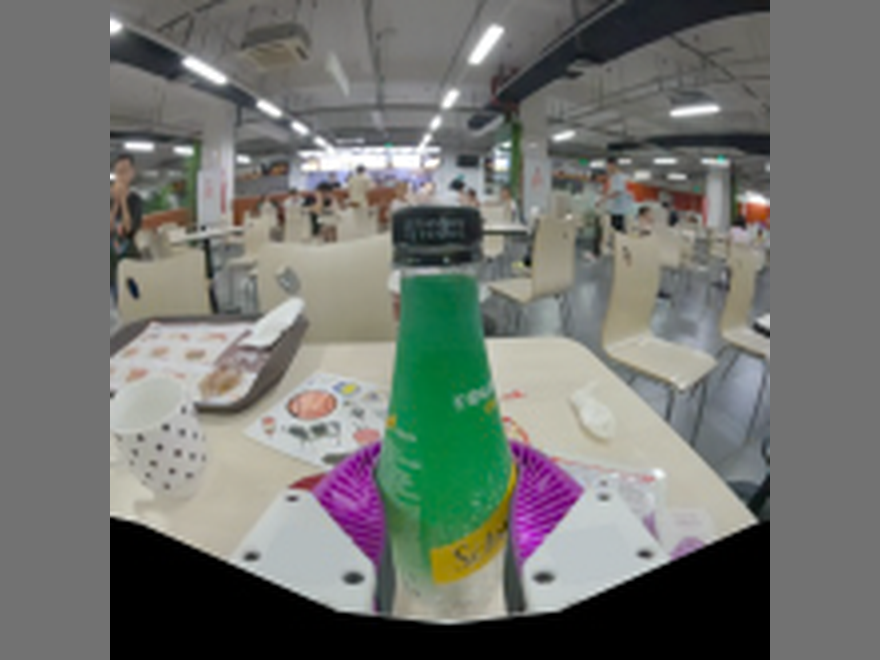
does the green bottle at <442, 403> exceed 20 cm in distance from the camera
no
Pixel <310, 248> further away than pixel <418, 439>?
yes
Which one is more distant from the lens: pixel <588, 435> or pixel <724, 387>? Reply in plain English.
Between pixel <588, 435> and pixel <724, 387>, the object deeper in the scene is pixel <724, 387>.
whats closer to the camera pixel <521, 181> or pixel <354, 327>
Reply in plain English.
Out of pixel <521, 181> and pixel <354, 327>, closest to the camera is pixel <354, 327>.
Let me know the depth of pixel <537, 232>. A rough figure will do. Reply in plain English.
The distance between the lens and pixel <537, 232> is 161 cm.
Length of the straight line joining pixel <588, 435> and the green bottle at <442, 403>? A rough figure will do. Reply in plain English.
The straight-line distance between pixel <588, 435> and the green bottle at <442, 403> is 28 cm.
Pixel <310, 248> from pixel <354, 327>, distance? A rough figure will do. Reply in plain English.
The distance separating pixel <310, 248> and pixel <354, 327> is roughly 19 cm.
